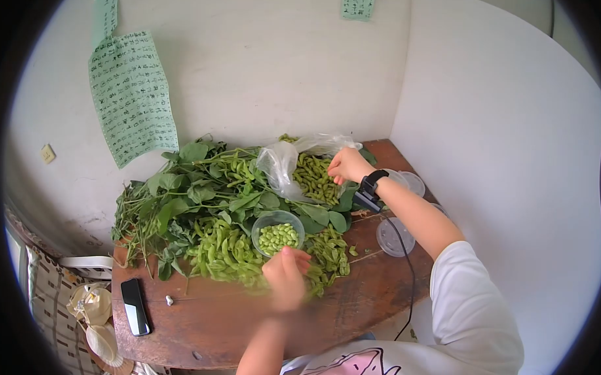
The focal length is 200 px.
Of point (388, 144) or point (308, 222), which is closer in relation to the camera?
point (308, 222)

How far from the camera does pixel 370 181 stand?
0.381 meters

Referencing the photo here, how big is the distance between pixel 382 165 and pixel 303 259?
498mm

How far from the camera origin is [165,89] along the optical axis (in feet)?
1.236

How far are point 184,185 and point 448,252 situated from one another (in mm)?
599

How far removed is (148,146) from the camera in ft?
1.598

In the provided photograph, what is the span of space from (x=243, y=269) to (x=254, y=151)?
0.317m

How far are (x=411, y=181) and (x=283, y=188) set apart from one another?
1.521 feet

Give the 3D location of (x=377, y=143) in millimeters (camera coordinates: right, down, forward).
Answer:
(315, -180, 770)

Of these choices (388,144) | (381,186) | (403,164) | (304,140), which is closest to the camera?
(381,186)

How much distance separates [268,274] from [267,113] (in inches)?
17.47

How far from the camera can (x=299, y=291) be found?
0.972 feet

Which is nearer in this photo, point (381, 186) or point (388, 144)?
point (381, 186)

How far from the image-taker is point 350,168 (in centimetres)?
42.4

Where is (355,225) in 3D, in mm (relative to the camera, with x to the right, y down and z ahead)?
(146, 102, 518)

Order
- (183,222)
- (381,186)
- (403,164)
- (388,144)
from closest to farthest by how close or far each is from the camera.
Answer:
(381,186), (183,222), (403,164), (388,144)

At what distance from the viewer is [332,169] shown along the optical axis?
19.74 inches

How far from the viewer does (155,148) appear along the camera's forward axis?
0.503 metres

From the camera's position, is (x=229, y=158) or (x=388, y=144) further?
(x=388, y=144)

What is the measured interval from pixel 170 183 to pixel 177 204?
5.1cm

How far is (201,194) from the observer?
17.05 inches

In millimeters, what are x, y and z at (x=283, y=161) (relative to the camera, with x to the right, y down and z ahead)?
(-40, -59, 458)

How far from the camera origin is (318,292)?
1.314ft
